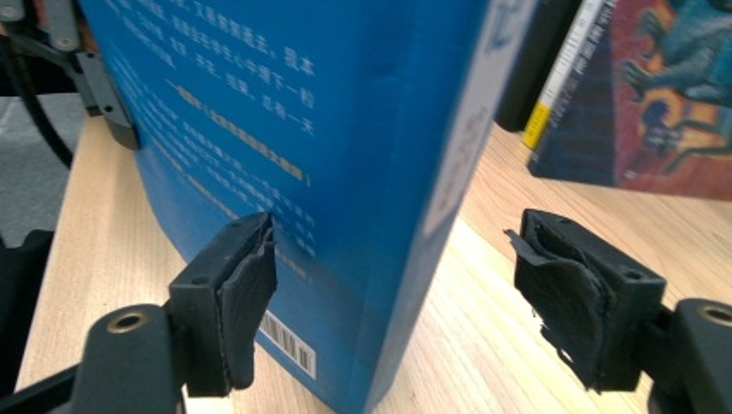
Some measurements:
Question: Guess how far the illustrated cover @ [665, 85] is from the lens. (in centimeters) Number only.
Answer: 24.2

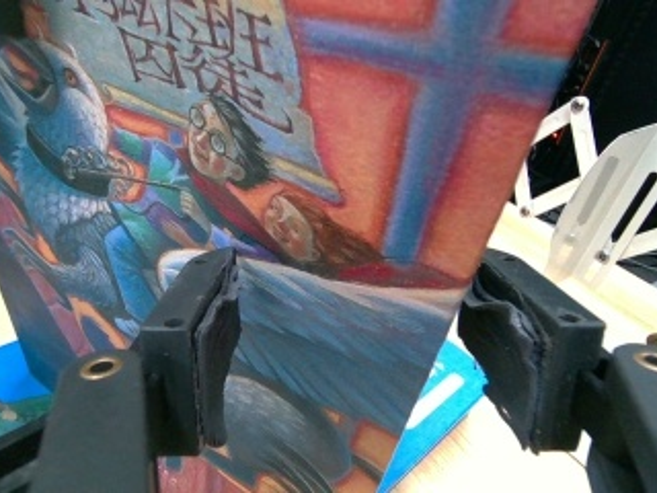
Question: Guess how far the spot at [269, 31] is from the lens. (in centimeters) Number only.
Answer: 6.9

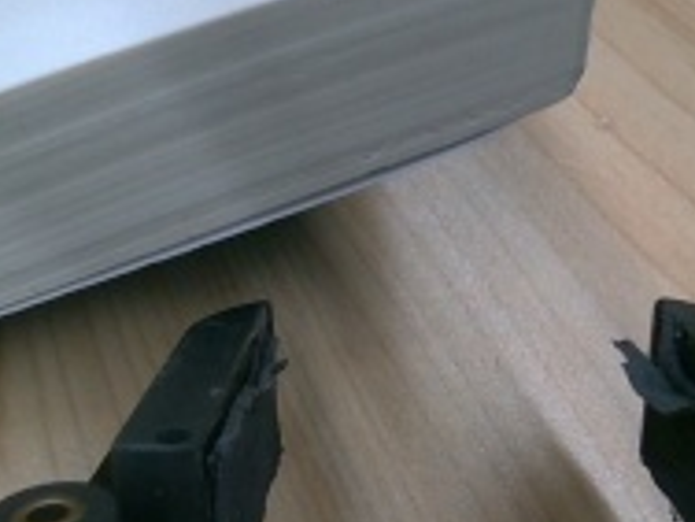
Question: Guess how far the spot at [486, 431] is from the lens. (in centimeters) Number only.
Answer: 11.6

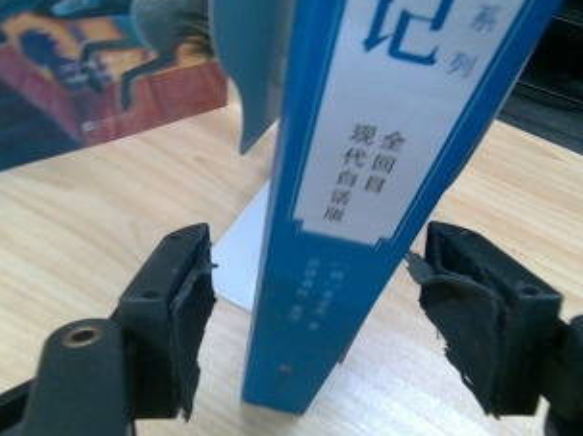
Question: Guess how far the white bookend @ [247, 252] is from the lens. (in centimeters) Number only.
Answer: 22.1

